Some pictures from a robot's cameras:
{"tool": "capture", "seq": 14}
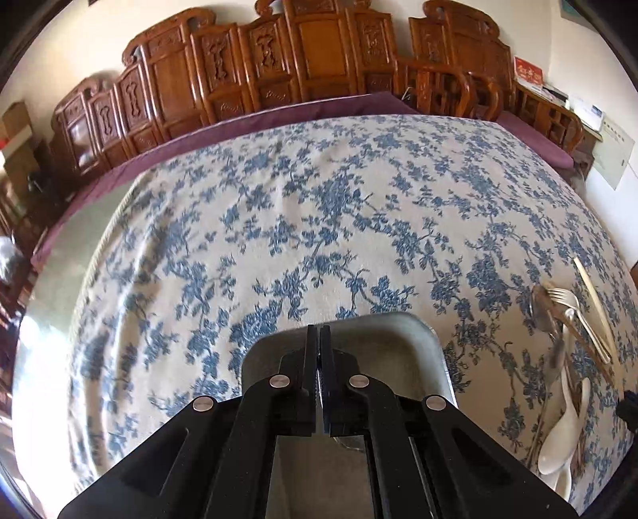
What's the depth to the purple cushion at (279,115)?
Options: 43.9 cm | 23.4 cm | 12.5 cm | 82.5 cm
82.5 cm
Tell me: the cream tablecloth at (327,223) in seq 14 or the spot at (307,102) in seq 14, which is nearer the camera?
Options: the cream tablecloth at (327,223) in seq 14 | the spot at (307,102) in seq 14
the cream tablecloth at (327,223) in seq 14
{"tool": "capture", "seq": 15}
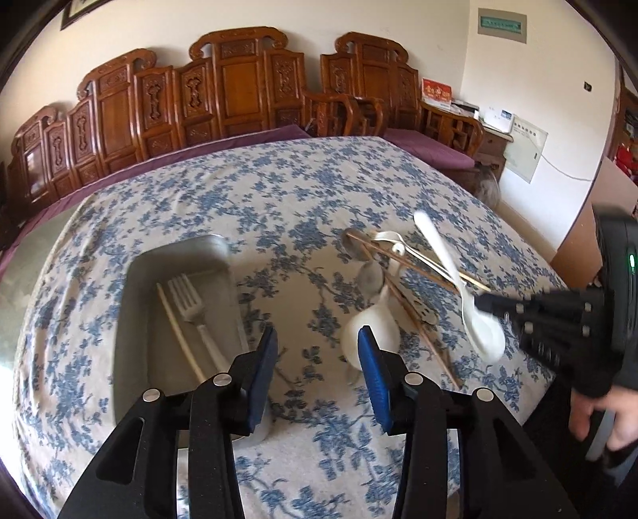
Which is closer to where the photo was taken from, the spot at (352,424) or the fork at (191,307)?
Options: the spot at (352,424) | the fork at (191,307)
the spot at (352,424)
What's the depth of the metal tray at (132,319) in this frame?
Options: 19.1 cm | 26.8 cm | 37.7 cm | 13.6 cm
19.1 cm
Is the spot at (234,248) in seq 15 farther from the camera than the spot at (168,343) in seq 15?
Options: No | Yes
Yes
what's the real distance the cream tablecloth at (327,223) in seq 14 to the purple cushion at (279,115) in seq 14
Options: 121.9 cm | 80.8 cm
80.8 cm
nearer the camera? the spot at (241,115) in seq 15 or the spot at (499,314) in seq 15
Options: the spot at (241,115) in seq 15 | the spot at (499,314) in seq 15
the spot at (499,314) in seq 15
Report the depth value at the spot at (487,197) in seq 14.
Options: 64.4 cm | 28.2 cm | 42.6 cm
28.2 cm
